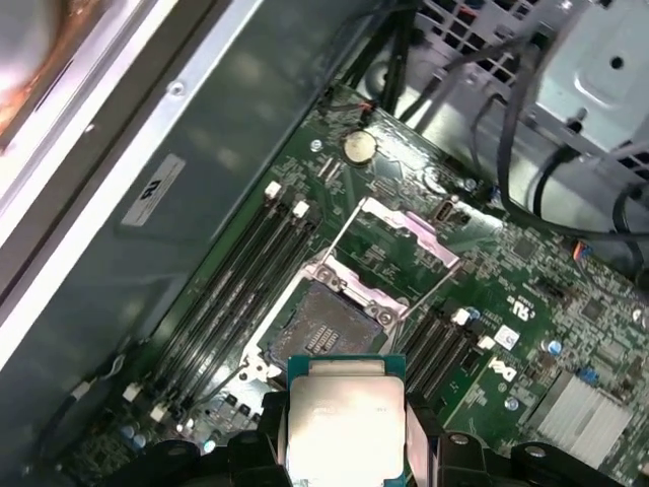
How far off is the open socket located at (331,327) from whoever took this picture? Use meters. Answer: 0.251 meters
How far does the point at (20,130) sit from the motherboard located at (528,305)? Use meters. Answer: 0.364 meters
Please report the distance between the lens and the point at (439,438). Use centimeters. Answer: 11.0 centimeters
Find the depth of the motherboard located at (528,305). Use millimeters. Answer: 254 millimeters
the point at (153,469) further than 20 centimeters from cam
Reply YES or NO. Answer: NO
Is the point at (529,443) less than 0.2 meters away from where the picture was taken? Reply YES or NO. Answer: YES
